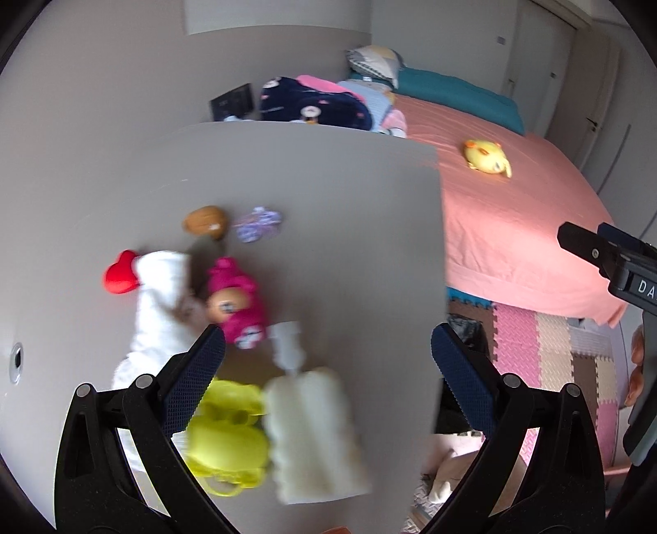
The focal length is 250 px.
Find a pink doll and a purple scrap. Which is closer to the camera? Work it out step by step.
Pink doll: at (237, 304), depth ≈ 15.1 cm
Purple scrap: at (258, 224), depth ≈ 22.6 cm
Comparison: 15.1 < 22.6
Answer: pink doll
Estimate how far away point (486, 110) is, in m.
1.369
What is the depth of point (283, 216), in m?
0.253
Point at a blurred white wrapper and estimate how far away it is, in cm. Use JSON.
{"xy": [315, 435], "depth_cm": 11.1}
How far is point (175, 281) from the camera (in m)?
0.134
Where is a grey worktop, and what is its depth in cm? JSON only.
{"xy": [328, 196], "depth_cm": 27.5}
